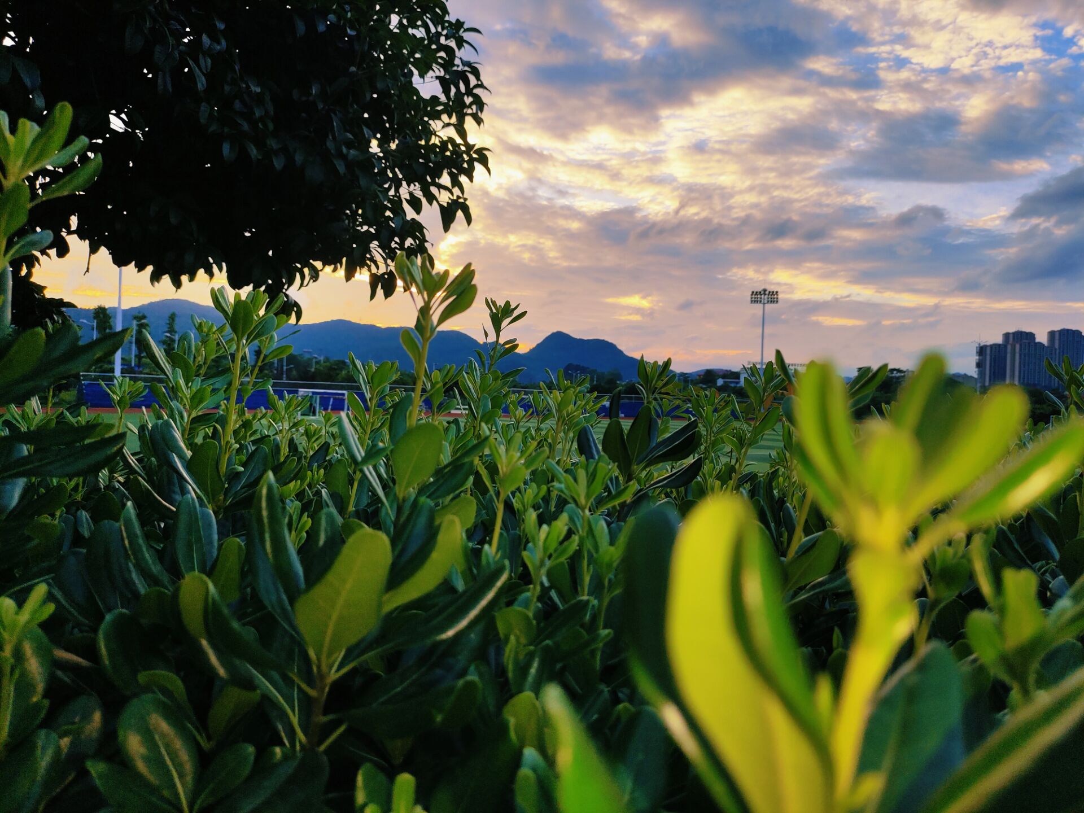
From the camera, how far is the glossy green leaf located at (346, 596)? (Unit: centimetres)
32.6 cm
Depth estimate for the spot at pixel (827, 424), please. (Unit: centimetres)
31.3 cm
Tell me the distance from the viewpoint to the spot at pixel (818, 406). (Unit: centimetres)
31.3 cm
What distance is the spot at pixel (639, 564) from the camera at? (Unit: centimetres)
32.4 cm
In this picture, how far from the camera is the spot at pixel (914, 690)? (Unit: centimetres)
31.9 cm
